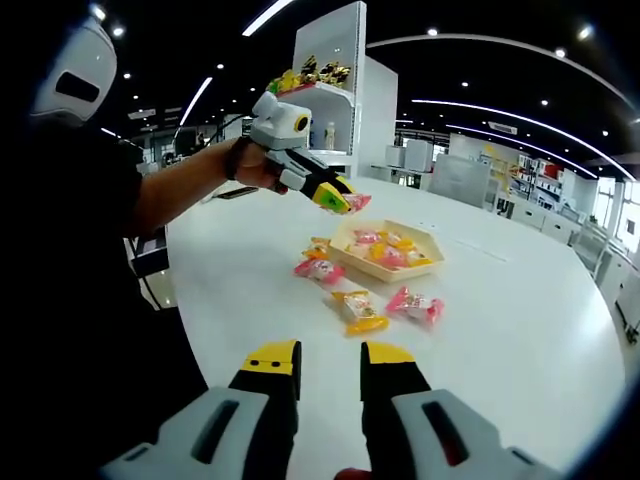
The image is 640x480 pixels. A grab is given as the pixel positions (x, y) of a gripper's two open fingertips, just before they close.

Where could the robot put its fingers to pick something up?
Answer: [[387, 299], [439, 325]]

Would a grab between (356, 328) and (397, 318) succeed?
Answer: No

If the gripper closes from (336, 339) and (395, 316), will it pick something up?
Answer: No

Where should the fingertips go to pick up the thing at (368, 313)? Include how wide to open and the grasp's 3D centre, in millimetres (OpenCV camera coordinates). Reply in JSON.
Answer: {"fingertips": [[336, 316], [377, 307]], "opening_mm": 54, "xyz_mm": [35, 86, 243]}

